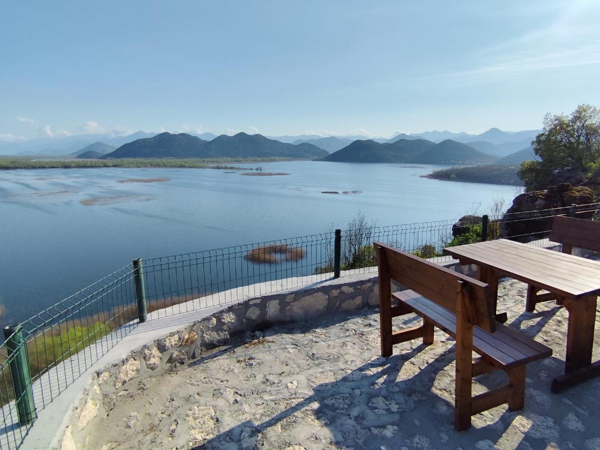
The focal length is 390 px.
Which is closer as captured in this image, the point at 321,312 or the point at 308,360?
the point at 308,360

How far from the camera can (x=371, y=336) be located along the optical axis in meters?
3.65

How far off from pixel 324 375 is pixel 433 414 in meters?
0.87

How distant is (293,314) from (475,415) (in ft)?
7.15

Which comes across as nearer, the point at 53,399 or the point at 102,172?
the point at 53,399

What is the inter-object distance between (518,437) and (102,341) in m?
3.06

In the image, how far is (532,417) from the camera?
2350mm

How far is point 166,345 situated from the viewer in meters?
3.32

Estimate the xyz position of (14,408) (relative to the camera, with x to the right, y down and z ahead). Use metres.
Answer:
(-1.66, 1.07, 2.43)

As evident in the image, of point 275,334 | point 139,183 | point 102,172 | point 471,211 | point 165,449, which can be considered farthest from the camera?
point 102,172

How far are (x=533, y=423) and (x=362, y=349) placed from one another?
4.65ft

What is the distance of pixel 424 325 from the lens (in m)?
3.24

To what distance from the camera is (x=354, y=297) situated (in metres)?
4.37

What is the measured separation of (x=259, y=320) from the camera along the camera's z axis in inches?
161

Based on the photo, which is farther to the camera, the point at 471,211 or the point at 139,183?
the point at 139,183

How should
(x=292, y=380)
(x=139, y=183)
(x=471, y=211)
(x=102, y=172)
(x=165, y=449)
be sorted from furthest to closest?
(x=102, y=172), (x=139, y=183), (x=471, y=211), (x=292, y=380), (x=165, y=449)

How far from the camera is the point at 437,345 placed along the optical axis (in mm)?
3321

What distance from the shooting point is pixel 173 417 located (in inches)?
105

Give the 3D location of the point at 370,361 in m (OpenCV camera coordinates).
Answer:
(0.58, 1.11, 3.16)

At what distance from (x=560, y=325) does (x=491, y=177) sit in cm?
5612

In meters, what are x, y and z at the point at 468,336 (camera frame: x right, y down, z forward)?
(0.97, 0.64, 2.19)

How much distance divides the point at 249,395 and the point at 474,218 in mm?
10933

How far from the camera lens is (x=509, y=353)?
2.30 metres
